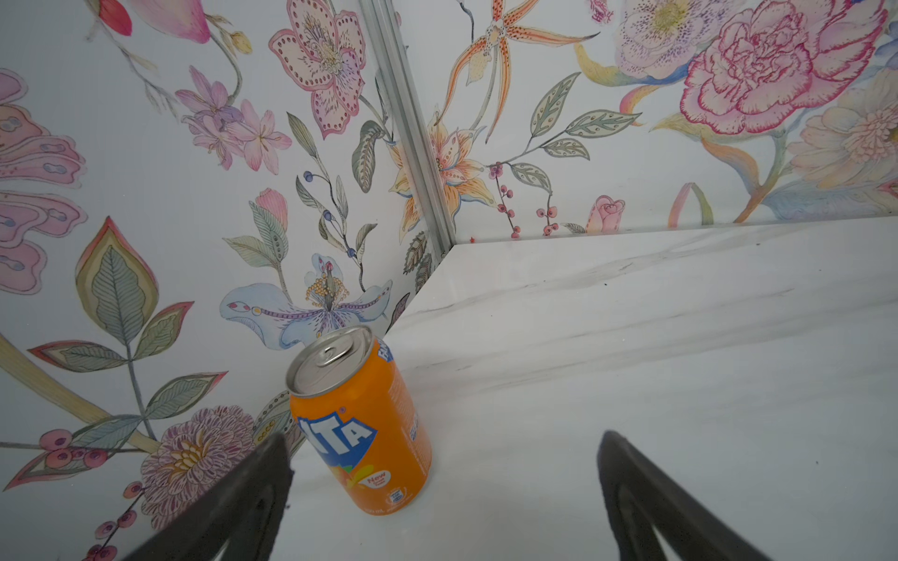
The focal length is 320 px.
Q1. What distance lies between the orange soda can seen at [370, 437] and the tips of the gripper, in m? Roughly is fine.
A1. 0.11 metres

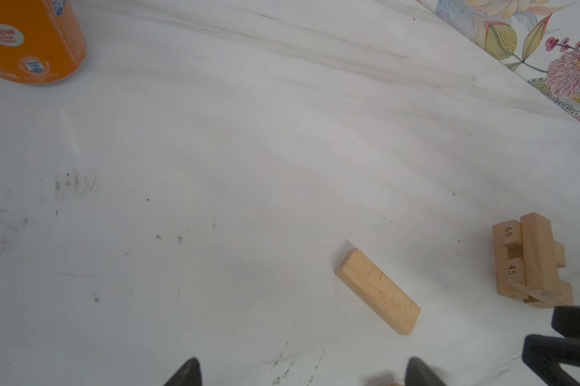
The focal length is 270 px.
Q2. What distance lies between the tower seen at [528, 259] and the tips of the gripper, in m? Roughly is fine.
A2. 0.28 metres

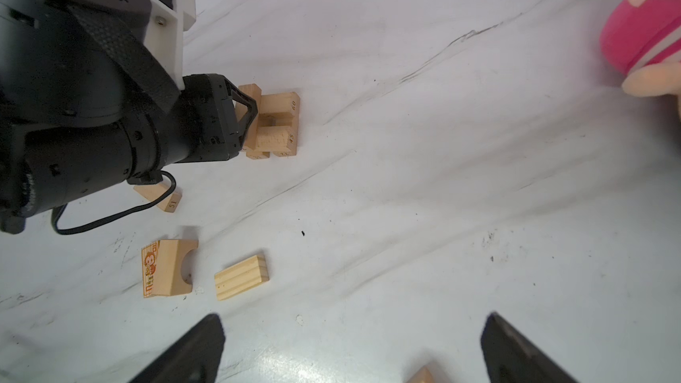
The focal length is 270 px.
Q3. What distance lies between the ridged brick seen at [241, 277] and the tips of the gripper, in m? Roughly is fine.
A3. 0.24 metres

